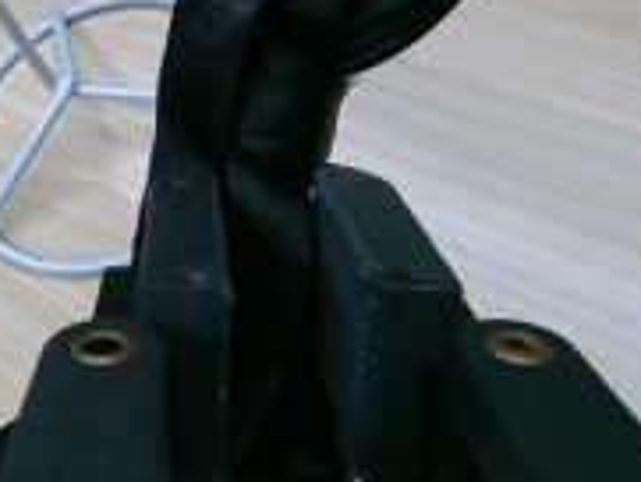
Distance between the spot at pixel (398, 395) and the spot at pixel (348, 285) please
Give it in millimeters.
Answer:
12 millimeters
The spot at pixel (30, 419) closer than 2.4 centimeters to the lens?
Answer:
no
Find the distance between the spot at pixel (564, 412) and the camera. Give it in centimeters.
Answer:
6.7 centimeters
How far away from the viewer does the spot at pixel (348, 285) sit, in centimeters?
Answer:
8.3 centimeters
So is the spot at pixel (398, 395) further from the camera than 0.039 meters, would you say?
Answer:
yes
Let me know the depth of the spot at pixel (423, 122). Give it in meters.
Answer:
0.292 meters
